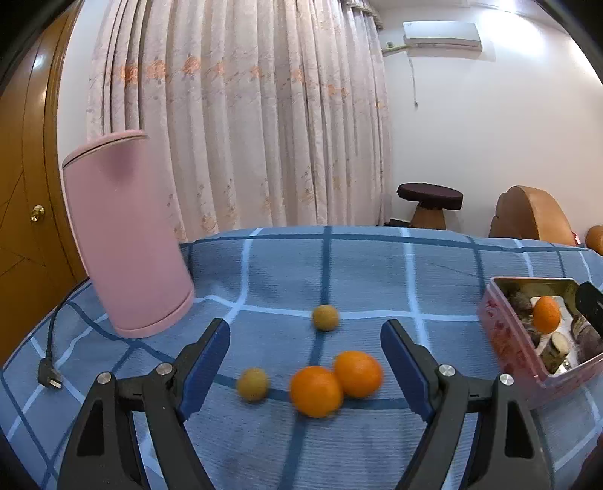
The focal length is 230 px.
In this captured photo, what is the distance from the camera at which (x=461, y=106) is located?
1.49 metres

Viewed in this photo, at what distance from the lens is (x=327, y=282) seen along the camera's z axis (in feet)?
0.88

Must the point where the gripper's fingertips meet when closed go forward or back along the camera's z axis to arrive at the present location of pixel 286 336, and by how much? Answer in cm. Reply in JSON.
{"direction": "forward", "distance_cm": 9.2}

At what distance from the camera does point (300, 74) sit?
0.98m

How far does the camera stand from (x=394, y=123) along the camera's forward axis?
2023 mm

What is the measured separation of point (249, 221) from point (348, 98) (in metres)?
1.24

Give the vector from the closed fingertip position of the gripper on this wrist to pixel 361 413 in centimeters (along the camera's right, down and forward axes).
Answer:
(4.3, 7.9, 1.0)

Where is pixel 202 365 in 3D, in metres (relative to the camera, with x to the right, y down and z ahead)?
(-0.039, 0.041, 0.077)

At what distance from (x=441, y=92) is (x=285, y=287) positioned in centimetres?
253.6

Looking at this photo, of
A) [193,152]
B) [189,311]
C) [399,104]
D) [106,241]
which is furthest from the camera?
[399,104]

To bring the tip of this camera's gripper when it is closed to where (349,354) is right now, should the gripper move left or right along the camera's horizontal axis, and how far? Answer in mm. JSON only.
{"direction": "right", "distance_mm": 35}

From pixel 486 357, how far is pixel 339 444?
0.16 meters

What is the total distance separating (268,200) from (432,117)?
1.96 metres

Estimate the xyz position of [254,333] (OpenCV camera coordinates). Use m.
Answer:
(-0.051, 0.076, 0.227)

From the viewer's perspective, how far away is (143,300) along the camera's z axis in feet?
0.69

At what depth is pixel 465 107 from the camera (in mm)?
1472

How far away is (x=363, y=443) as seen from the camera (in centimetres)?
11.7

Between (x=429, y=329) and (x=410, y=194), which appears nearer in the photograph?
(x=429, y=329)

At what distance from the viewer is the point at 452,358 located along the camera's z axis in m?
0.17

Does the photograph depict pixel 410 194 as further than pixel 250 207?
Yes

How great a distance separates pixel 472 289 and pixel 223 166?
3.275ft

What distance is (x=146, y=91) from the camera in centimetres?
53.7

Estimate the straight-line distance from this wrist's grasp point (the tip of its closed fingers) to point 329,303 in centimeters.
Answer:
12.8

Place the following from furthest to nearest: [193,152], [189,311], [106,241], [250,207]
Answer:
[250,207] > [193,152] > [189,311] > [106,241]

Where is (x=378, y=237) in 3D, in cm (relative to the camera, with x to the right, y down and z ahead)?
(9.5, -2.8, 28.4)

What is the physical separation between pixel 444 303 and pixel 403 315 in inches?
2.37

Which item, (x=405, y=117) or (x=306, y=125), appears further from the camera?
(x=405, y=117)
